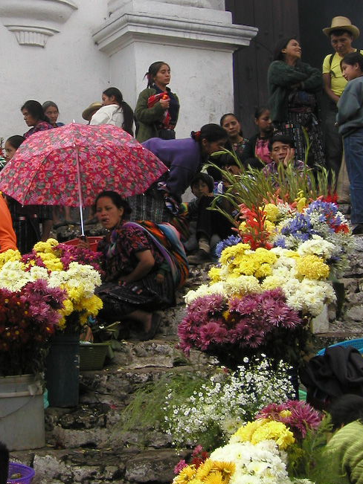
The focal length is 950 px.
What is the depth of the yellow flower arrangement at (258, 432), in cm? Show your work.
Edges: (233, 434), (294, 442)
Actual size ≈ 22.0 cm
Apparent size = sqrt((294 - 233)^2 + (442 - 434)^2) = 62 px
Distance = focal length * actual size / apparent size = 950 * 22.0 / 62 = 337.1 cm
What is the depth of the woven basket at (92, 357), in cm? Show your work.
Edges: (94, 342), (94, 370)
Actual size ≈ 18.0 cm
Apparent size = 370 - 342 = 28 px
Distance = focal length * actual size / apparent size = 950 * 18.0 / 28 = 610.7 cm
